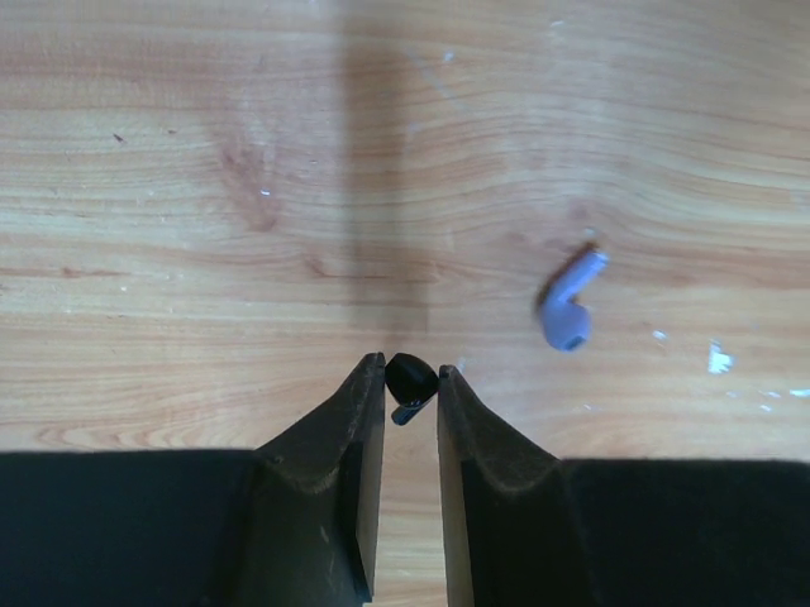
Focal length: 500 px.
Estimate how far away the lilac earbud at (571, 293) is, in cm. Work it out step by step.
True size ≈ 3.0 cm
Opposite edges: (558, 349), (582, 253)
Apparent size = √((582 - 558)² + (349 - 253)²) = 99 px
Distance = focal length × true size / apparent size = 500 × 3.0 / 99 = 15.2 cm
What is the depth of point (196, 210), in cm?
13.9
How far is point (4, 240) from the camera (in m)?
0.14
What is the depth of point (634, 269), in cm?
15.1
